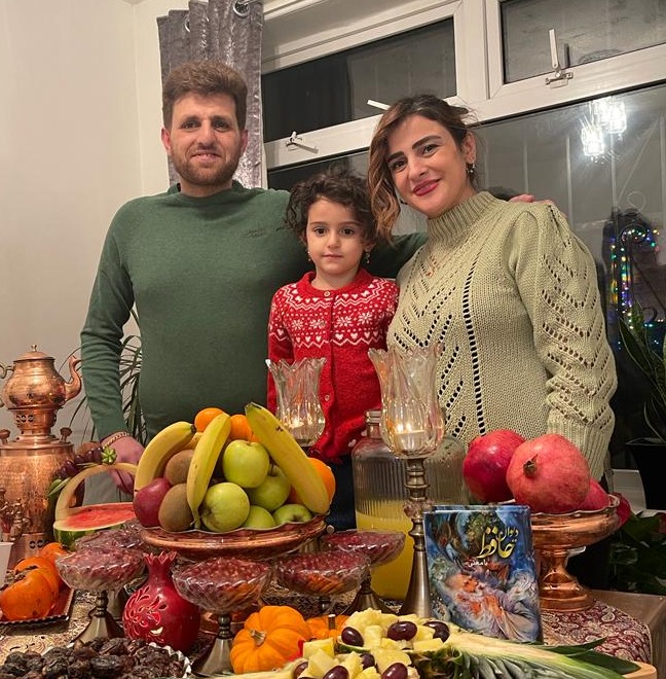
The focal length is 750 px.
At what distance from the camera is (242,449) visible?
103 centimetres

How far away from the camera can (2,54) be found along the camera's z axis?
118 inches

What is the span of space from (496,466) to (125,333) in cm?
269

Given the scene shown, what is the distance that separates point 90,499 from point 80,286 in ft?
3.06

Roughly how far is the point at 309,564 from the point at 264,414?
21 centimetres

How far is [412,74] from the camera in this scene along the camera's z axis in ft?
10.3

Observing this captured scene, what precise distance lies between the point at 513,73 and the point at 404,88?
1.60 feet

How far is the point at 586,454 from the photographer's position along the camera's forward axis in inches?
55.1

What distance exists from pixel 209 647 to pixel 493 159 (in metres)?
2.38

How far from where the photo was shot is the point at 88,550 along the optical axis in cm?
106

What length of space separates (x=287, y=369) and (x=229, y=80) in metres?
1.13

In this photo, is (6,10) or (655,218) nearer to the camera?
(655,218)

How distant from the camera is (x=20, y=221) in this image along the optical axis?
3.02 metres

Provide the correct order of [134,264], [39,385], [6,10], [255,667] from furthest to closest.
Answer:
1. [6,10]
2. [134,264]
3. [39,385]
4. [255,667]

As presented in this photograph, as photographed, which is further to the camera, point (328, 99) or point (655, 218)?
point (328, 99)

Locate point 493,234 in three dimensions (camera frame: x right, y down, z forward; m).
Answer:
(0.34, -0.22, 1.59)

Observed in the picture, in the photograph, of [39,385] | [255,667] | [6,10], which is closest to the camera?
[255,667]

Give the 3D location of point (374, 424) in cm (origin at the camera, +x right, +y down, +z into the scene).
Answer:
(7, 13, 119)

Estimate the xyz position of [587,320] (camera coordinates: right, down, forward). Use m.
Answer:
(0.49, -0.04, 1.46)

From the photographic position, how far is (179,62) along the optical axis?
3252 millimetres

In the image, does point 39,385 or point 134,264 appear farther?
point 134,264

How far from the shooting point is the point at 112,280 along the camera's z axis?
226cm

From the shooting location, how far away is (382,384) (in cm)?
113
